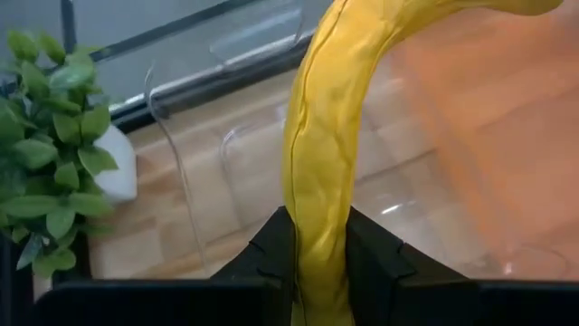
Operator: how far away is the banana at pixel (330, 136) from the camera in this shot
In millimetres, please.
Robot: 86 mm
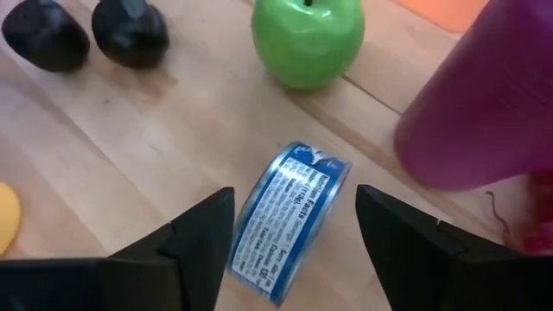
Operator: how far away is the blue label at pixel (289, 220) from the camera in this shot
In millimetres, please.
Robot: 119 mm
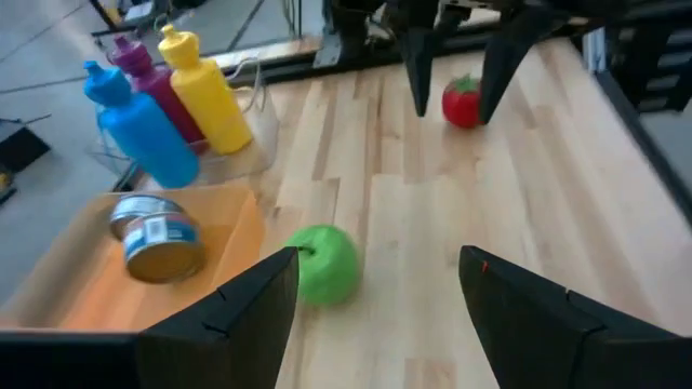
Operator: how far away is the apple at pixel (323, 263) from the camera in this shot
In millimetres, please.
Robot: 321 mm
